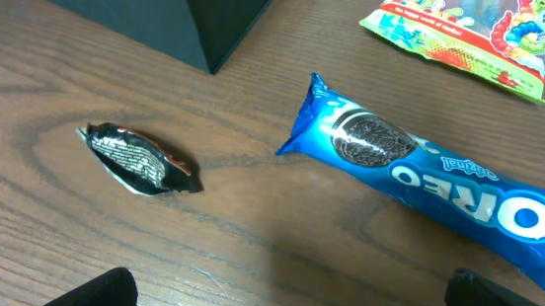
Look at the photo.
**Question:** Which horizontal direction must the small dark wrapper @ x=144, y=168 itself travel to be centred in the picture?
**Answer:** right

**Question:** Does a leftward translation of the gripper move it toward the blue Oreo pack @ x=541, y=226? Reply YES or NO.
**Answer:** NO.

**Question:** Using the small dark wrapper @ x=144, y=168 as the anchor, which vertical direction in the image is the blue Oreo pack @ x=541, y=226? Answer up or down.
**Answer:** down

